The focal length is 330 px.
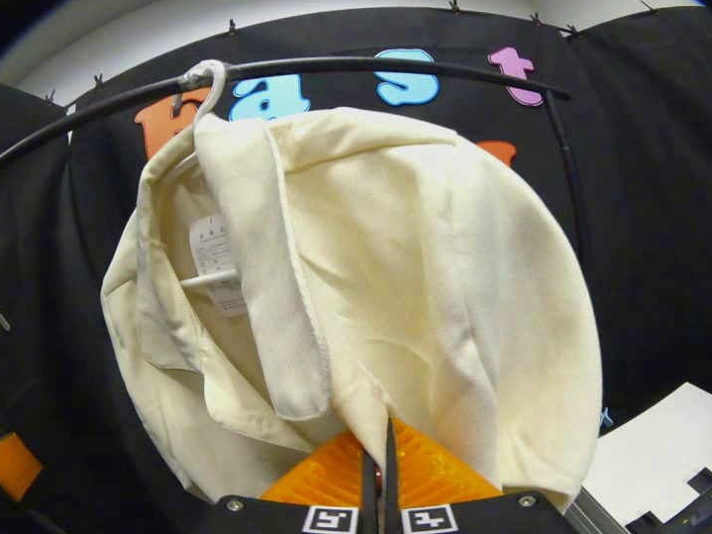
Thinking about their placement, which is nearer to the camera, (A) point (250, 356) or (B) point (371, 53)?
(A) point (250, 356)

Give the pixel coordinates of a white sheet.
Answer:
(669, 451)

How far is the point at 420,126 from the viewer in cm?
13.3

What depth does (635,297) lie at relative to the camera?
2.829 feet

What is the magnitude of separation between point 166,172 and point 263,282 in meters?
0.15

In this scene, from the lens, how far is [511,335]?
4.99 inches

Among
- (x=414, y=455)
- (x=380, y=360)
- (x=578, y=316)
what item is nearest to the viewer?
(x=414, y=455)

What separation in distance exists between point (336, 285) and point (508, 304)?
84 millimetres

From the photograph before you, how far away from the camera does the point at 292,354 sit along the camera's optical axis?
134 millimetres

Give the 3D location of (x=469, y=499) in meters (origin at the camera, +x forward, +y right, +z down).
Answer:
(0.065, 0.033, 0.079)

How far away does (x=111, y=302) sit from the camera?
0.23 m

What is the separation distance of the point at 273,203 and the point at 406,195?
0.209 ft

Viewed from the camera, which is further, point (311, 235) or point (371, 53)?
point (371, 53)

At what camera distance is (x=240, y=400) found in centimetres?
20.6

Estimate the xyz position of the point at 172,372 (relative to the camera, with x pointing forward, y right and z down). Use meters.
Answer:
(0.238, -0.170, 0.106)

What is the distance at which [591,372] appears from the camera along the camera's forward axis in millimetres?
110

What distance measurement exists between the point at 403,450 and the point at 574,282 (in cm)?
11.1

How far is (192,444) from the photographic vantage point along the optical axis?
8.87 inches
